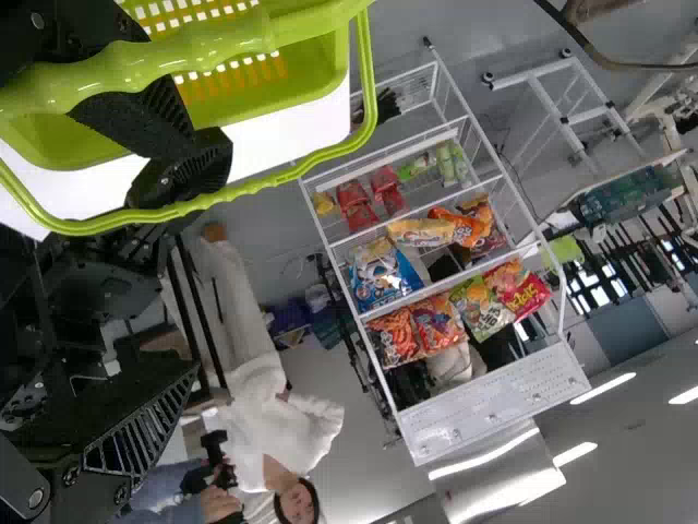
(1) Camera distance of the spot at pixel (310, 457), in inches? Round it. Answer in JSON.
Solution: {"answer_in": 76}
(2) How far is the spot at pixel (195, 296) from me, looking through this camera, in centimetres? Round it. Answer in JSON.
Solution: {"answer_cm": 209}
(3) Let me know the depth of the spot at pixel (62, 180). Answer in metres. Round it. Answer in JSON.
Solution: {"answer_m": 0.66}
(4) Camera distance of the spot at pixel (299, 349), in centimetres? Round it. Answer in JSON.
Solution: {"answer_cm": 428}
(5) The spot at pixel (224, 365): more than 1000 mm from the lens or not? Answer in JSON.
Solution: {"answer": true}
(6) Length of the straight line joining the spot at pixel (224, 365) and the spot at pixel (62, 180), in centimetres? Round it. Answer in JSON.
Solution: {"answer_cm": 161}
